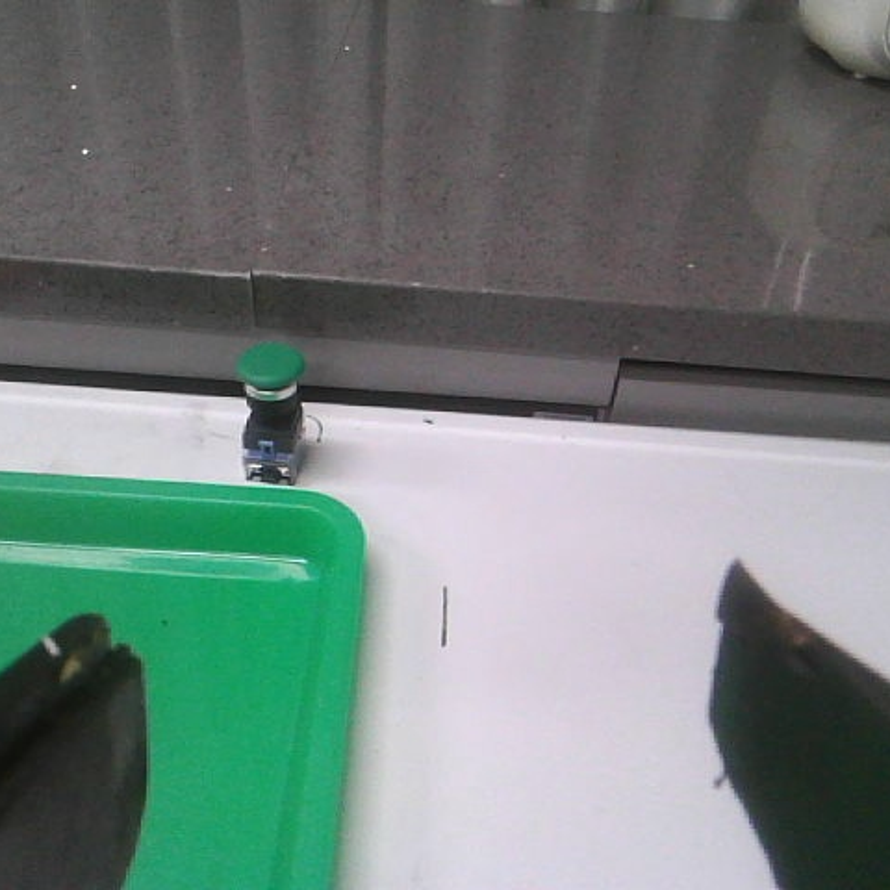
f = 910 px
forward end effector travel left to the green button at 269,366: 37.5 cm
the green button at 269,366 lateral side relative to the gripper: Left
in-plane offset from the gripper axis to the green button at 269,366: 7.8 cm to the left; 7.3 cm down
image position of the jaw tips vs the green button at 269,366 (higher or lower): Lower
